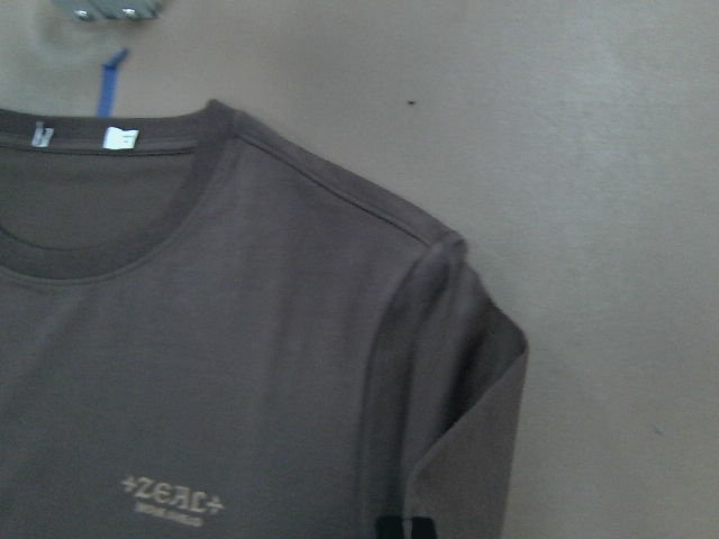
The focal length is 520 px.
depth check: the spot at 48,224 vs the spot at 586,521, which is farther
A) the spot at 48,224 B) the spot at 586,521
A) the spot at 48,224

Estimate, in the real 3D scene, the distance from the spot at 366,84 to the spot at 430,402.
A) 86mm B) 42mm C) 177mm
C) 177mm

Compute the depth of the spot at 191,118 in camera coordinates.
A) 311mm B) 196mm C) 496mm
A) 311mm

